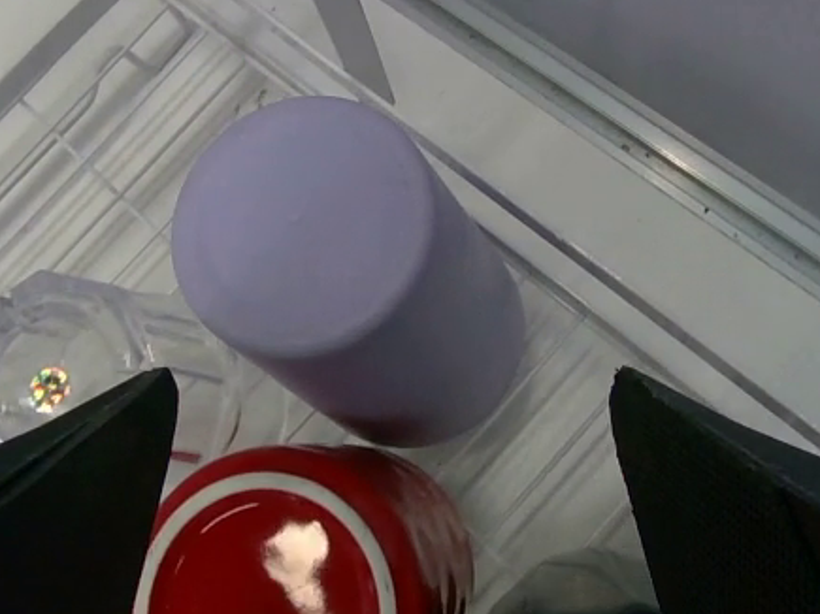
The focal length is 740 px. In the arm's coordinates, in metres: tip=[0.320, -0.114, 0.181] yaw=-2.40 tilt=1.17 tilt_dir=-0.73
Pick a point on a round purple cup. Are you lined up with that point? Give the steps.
Round purple cup: pixel (344, 268)
Where the gripper would land if lowered straight down: (446, 417)
Gap right in the image ≈ -0.009 m
Gap up in the image ≈ 0.023 m
Image right, in the arm's axes = (cos(yaw), sin(yaw)) = (cos(-2.40), sin(-2.40)) = (-0.737, -0.675)
Image up, in the arm's axes = (-sin(yaw), cos(yaw)) = (0.675, -0.737)
Move = gap right * image right + gap up * image up = -0.009 * (-0.737, -0.675) + 0.023 * (0.675, -0.737) = (0.022, -0.011) m
Goal = tip + move = (0.320, -0.114) + (0.022, -0.011) = (0.342, -0.125) m
Distance to move = sqrt(0.022^2 + (-0.011)^2) = 0.025 m
Lined up (within 0.02 m)? 0.025 >= 0.02, so no
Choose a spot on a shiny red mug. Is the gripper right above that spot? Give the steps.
Shiny red mug: pixel (296, 607)
Where the gripper would land if lowered straight down: (446, 417)
Gap right in the image ≈ -0.033 m
Gap up in the image ≈ -0.049 m
Image right, in the arm's axes = (cos(yaw), sin(yaw)) = (cos(-2.40), sin(-2.40)) = (-0.737, -0.675)
Image up, in the arm's axes = (-sin(yaw), cos(yaw)) = (0.675, -0.737)
Move = gap right * image right + gap up * image up = -0.033 * (-0.737, -0.675) + (-0.049) * (0.675, -0.737) = (-0.009, 0.058) m
Goal = tip + move = (0.320, -0.114) + (-0.009, 0.058) = (0.311, -0.056) m
Distance to move = sqrt((-0.009)^2 + 0.058^2) = 0.059 m
Lined up (within 0.02 m)? 0.059 >= 0.02, so no
